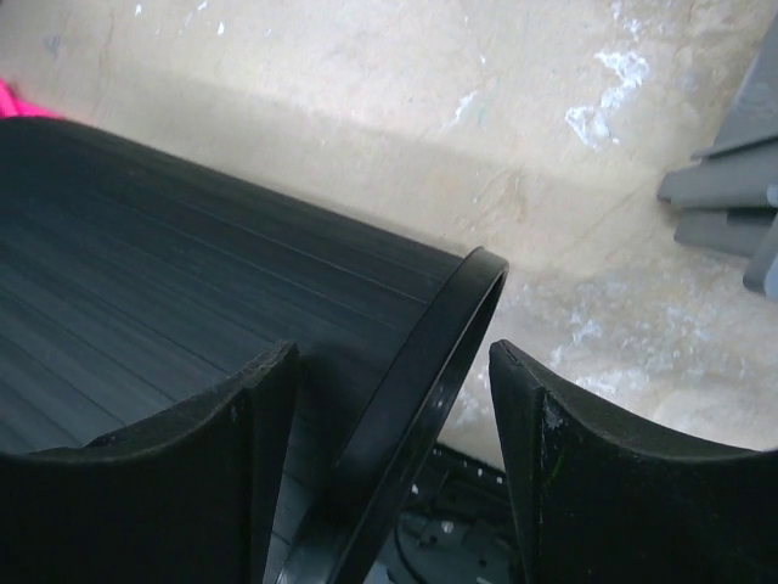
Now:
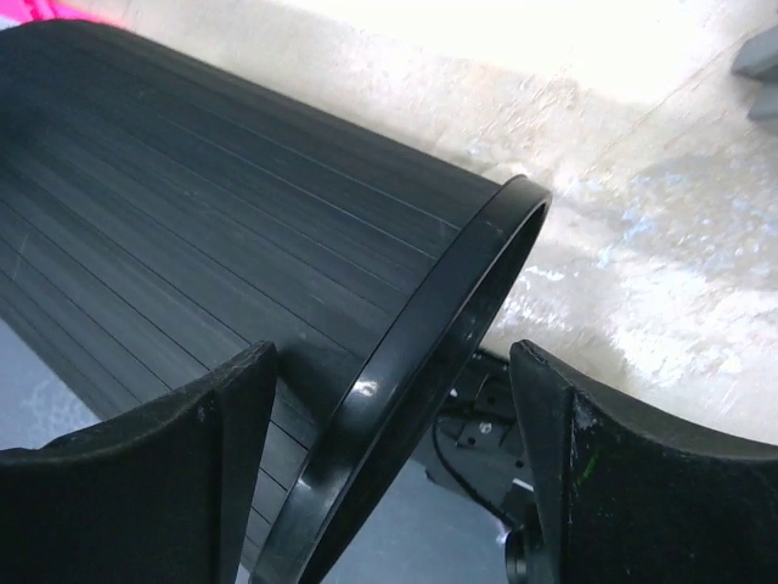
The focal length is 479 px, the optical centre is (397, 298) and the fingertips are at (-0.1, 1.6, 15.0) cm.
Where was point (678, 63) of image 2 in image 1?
[611, 188]
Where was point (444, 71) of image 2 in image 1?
[402, 184]
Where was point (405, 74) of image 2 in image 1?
[368, 184]
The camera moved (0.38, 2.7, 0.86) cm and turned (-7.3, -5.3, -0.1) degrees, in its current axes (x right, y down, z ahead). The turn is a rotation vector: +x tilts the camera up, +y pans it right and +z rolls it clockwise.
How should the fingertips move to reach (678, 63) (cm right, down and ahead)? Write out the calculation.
In image 1: (611, 188)
Lens distortion: small
Without the rotation = (611, 188) rotated by (7.3, 5.3, 0.1) degrees = (677, 115)
Parallax in y = 115 - 63 = 52 px
Pixels from centre = 115 - 298 = -183 px
Depth = (focal length × move down - pixels from centre × move ahead) / parallax = (479 × 2.7 - (-183) × 0.86) / 52 = (1293.3 - (-157.38)) / 52 = 1450.68 / 52 = 27.9 cm
Right of the camera ≈ 16.7 cm
Down from the camera ≈ -13.9 cm
From the fingertips = (right, down, depth) - fingertips = (16.7, -13.9, 27.9) - (-0.1, 1.6, 15.0) = (16.8, -15.5, 12.9) cm
Would closing now pinch that exact spot? no
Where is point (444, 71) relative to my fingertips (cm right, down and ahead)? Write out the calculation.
In image 1: (402, 184)
Lens distortion: small
Without the rotation = (402, 184) rotated by (7.3, 5.3, 0.1) degrees = (448, 116)
Parallax in y = 116 - 71 = 45 px
Pixels from centre = 116 - 298 = -182 px
Depth = (focal length × move down - pixels from centre × move ahead) / parallax = (479 × 2.7 - (-182) × 0.86) / 45 = (1293.3 - (-156.52)) / 45 = 1449.82 / 45 = 32.2 cm
Right of the camera = (x - centre x) × depth / focal length = (444 - 397) × 32.2 / 479 = 3.2 cm
Down from the camera = (y - centre y) × depth / focal length = (71 - 298) × 32.2 / 479 = -15.3 cm
From the fingertips = (right, down, depth) - fingertips = (3.2, -15.3, 32.2) - (-0.1, 1.6, 15.0) = (3.3, -16.9, 17.2) cm
Would closing now pinch that exact spot? no
